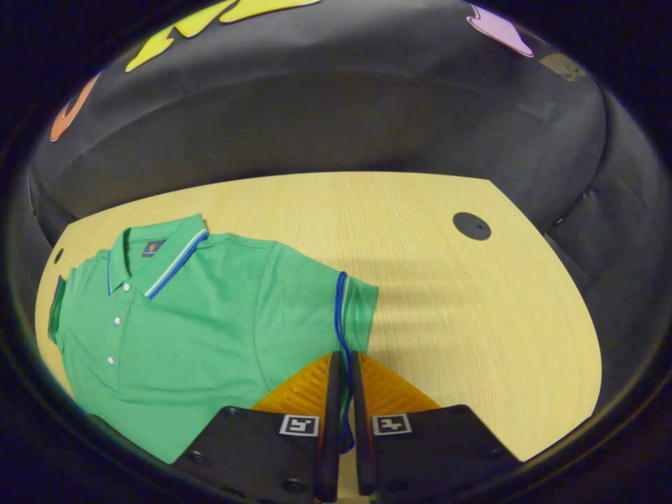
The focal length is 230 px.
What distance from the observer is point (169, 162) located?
0.897 ft

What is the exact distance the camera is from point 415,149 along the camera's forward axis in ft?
1.03

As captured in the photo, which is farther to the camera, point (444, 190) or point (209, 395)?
point (444, 190)

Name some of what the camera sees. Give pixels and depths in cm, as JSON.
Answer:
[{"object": "green polo shirt", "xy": [187, 315], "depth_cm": 15.7}, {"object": "wooden table", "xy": [453, 308], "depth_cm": 16.7}]

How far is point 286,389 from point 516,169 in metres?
0.53

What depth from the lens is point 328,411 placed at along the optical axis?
72 millimetres

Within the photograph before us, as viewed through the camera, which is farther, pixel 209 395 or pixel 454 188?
pixel 454 188

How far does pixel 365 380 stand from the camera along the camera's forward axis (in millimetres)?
101

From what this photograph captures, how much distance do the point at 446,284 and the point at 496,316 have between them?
2.40 inches

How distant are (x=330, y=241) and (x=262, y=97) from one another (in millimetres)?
245

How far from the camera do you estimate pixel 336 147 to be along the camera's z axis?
30.8 cm

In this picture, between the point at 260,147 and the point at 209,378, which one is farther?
the point at 260,147

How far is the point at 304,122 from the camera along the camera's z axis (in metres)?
0.27

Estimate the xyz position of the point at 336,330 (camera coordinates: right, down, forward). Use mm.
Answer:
(0, 66, 158)

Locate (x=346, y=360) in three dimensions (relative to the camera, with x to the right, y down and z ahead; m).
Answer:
(0.007, 0.081, 0.134)

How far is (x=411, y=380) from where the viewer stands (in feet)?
0.41

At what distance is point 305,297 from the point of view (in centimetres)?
17.9

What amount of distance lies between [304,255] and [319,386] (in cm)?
14.0
